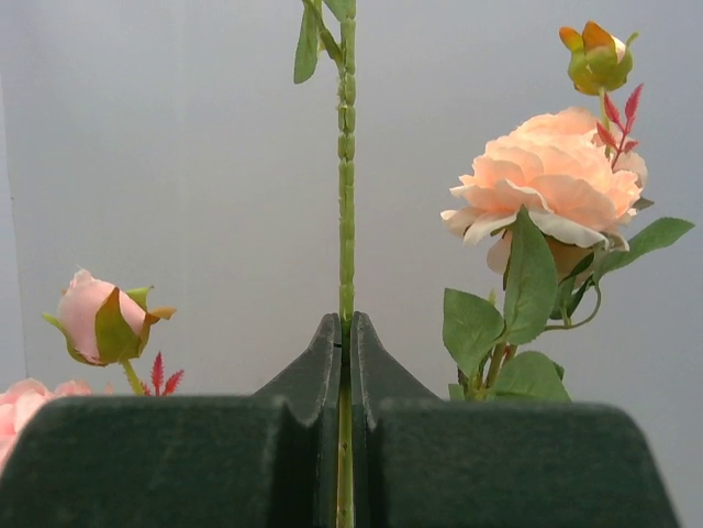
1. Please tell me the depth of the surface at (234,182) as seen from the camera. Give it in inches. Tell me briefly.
From where the picture was taken, the surface at (234,182) is about 23.6 in away.
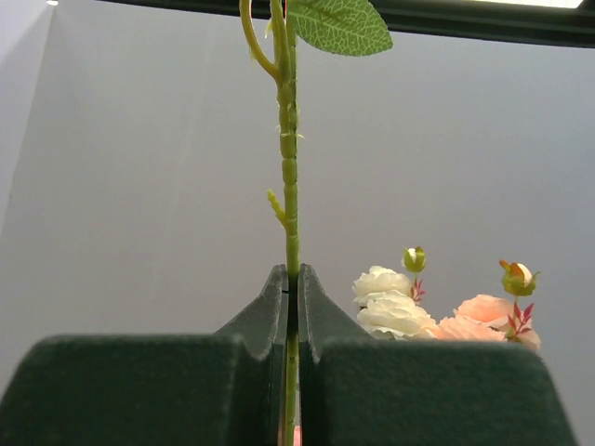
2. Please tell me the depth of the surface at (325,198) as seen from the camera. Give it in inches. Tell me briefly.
From where the picture was taken, the surface at (325,198) is about 27.3 in away.
